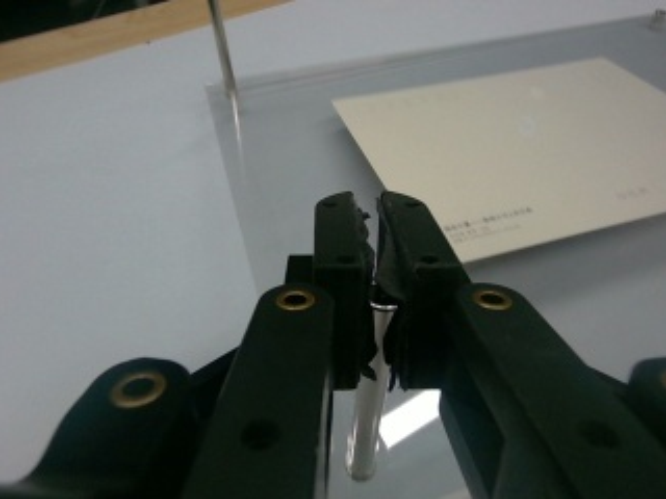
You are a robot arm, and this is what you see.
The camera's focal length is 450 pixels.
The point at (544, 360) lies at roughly 6 cm from the camera.
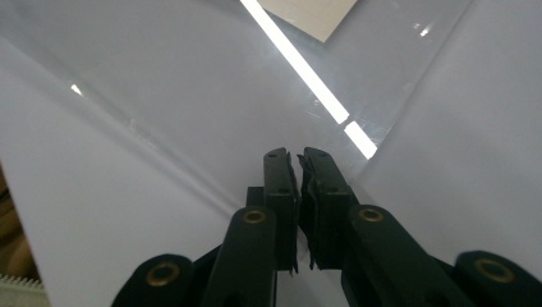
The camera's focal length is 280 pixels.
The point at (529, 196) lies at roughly 12 cm from the camera.
